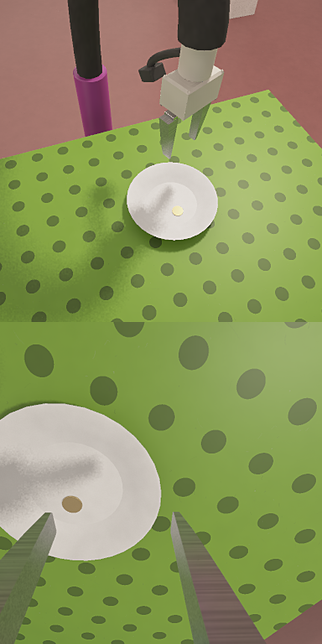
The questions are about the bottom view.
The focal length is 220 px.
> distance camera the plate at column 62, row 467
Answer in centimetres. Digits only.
21.4
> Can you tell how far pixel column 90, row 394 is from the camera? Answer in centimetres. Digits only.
18.7
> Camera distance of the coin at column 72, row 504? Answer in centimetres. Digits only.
23.5
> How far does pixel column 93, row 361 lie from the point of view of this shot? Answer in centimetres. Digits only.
17.5
